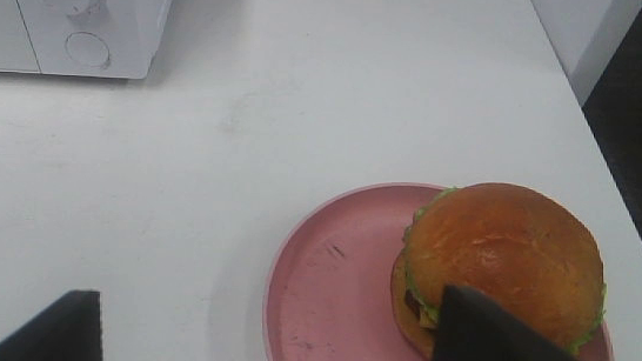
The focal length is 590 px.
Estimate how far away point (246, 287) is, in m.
0.400
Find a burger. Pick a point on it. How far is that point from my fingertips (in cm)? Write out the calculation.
Where the fingertips would meet: at (270, 330), depth ≈ 12.0 cm
Burger: at (497, 239), depth ≈ 28.9 cm
Forward = object depth - fingertip depth = 28.9 - 12.0 = 16.9 cm
Right of the fingertips ≈ 11.2 cm
Down from the fingertips ≈ -0.1 cm
Straight-line distance = √(forward² + right² + down²) = √(16.9² + 11.2² + (-0.1)²) = 20.3 cm
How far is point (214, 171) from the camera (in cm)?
47.0
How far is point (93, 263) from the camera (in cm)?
41.0
